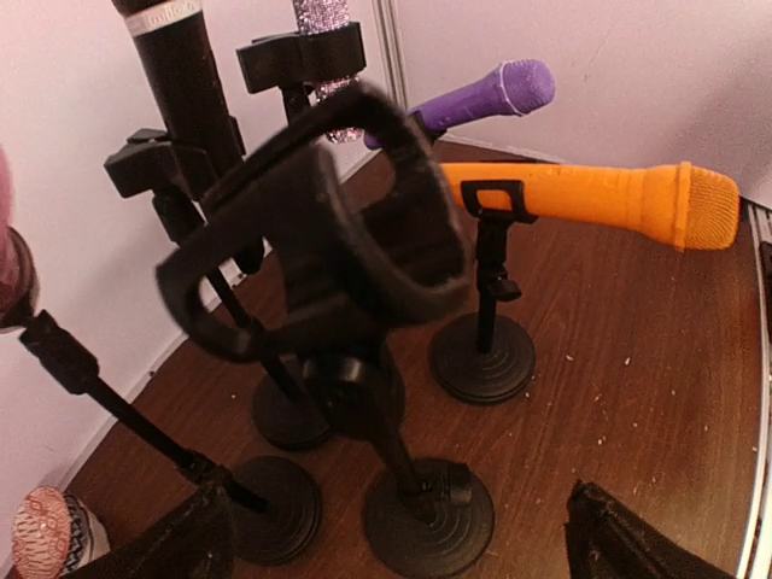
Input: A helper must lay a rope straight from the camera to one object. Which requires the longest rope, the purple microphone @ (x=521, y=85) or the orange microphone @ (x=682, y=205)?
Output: the purple microphone
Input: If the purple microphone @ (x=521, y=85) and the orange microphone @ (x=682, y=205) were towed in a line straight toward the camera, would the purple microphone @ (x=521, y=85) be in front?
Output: no
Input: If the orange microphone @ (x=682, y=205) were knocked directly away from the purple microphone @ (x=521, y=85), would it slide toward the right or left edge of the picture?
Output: right
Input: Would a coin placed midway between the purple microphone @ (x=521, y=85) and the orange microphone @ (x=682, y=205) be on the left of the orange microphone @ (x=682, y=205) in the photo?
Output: yes
